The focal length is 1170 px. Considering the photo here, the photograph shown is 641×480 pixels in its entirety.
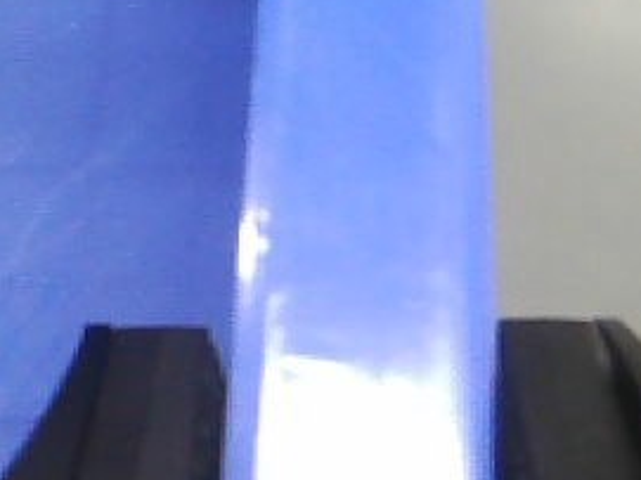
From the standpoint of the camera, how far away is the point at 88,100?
311 mm

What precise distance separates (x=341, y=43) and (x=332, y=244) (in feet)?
0.059

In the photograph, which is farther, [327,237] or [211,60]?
[211,60]

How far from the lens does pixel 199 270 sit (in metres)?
0.290

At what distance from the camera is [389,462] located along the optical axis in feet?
0.312

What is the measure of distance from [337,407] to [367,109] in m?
0.029

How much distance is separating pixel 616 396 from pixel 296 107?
3.9cm

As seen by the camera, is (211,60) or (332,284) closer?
(332,284)

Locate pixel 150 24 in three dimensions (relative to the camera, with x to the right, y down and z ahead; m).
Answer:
(-0.047, -0.059, 0.314)

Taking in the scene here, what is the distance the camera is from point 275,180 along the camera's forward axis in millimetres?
107

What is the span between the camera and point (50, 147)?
0.962 feet

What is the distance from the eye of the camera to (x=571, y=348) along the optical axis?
107 millimetres

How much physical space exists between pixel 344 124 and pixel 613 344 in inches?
1.24

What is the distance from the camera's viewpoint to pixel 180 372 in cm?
10.2

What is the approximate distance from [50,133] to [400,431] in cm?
21.7

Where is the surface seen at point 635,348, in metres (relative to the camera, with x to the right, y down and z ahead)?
(0.028, 0.010, 0.108)

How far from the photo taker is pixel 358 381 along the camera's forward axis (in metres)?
0.097

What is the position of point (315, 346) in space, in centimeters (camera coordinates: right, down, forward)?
(0.0, 0.9, 9.9)

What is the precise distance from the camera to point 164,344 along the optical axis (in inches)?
4.11
